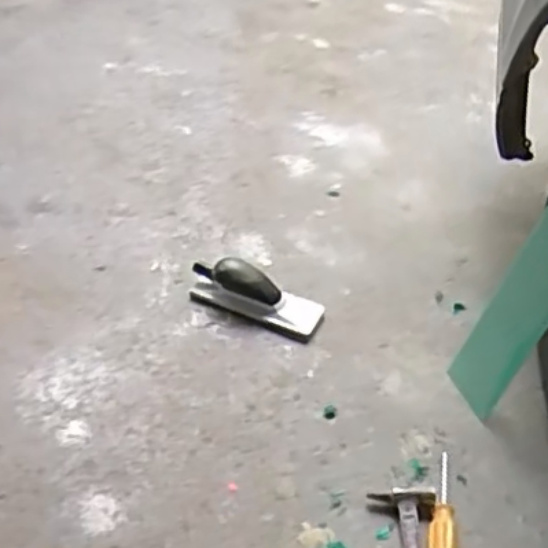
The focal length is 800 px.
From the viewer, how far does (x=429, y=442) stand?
1014 mm

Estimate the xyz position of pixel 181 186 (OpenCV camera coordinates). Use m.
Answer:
(-0.160, -0.151, 1.385)

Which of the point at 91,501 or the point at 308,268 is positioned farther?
the point at 308,268

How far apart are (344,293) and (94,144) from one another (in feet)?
1.84

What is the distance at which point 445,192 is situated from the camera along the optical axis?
1.45 meters

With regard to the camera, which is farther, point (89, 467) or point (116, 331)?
point (116, 331)

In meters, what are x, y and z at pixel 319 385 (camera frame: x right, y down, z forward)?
(0.061, 0.152, 1.084)

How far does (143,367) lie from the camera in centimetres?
107.6

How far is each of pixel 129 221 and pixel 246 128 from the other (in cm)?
38.0

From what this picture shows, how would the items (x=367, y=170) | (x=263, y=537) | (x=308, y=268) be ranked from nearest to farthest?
(x=263, y=537) → (x=308, y=268) → (x=367, y=170)

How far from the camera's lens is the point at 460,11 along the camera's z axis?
2.20 meters

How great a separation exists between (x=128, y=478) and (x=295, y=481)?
0.20m

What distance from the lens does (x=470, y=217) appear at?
57.00 inches

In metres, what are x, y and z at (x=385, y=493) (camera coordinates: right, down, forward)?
(0.130, 0.259, 0.937)

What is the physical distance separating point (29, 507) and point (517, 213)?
0.97 metres

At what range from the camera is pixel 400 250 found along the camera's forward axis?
1324 mm

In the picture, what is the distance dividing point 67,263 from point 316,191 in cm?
46.8

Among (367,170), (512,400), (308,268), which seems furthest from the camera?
(367,170)

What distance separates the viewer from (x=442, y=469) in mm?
983

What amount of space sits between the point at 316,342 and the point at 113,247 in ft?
1.19

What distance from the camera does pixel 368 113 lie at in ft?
5.47

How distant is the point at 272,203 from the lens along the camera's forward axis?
4.536 ft

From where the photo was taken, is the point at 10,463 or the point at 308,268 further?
the point at 308,268
